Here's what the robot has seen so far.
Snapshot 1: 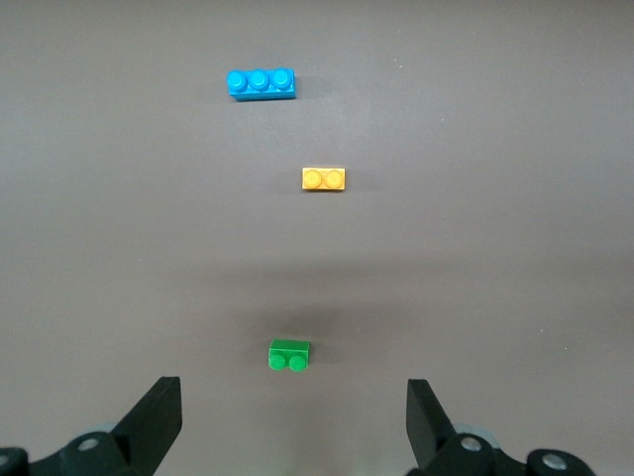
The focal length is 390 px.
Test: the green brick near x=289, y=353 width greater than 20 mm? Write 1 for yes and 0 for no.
1
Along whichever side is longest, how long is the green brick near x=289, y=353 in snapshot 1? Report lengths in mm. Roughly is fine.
Roughly 64 mm.
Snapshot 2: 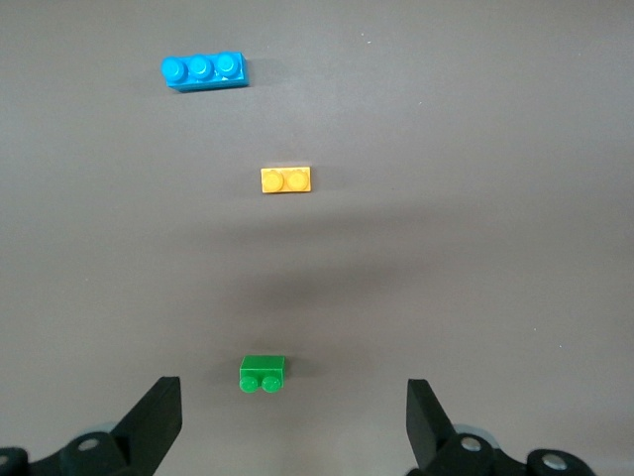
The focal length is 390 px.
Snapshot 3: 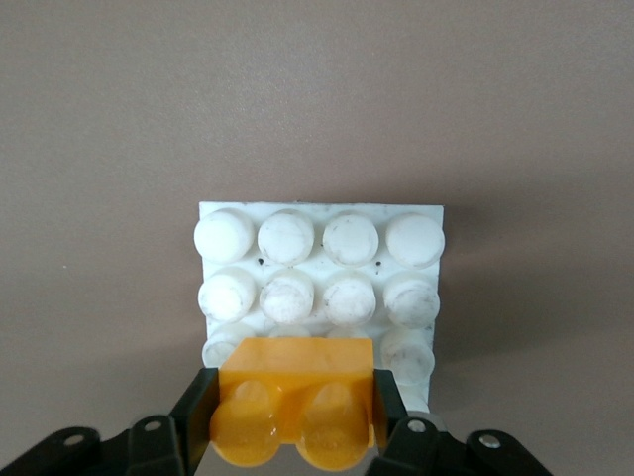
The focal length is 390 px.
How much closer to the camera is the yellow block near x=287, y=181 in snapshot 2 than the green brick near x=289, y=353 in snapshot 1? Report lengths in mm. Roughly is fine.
123 mm.
